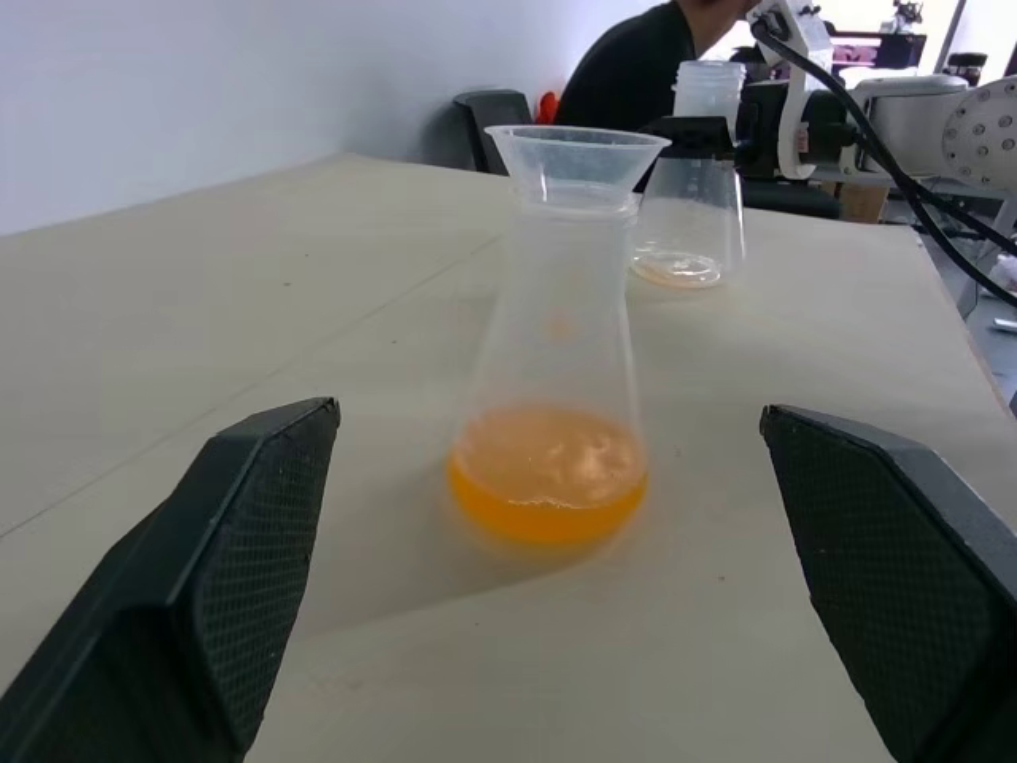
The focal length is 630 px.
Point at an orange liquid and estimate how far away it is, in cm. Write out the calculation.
Location: (545, 476)
Opposite edges: (448, 475), (645, 475)
Size in pixels = 645 − 448 = 197 px
Real size ≈ 8.2 cm
Distance from the camera = focal length × real size / size in pixels = 630 × 8.2 / 197 = 26.2 cm
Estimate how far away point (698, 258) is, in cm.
45.8
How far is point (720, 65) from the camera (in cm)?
38.0
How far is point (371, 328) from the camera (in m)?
0.413
